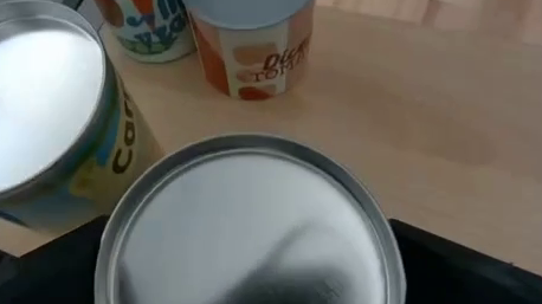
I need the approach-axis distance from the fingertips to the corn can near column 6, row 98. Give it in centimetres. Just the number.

1.4

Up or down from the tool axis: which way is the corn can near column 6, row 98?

up

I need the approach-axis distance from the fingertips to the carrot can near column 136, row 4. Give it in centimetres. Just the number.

10.9

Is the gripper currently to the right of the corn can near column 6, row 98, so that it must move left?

Yes

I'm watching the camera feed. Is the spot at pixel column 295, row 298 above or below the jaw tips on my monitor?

Below

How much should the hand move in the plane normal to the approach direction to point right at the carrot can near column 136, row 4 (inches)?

left: 2.1 and up: 2.7

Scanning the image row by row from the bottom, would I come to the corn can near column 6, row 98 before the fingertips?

No

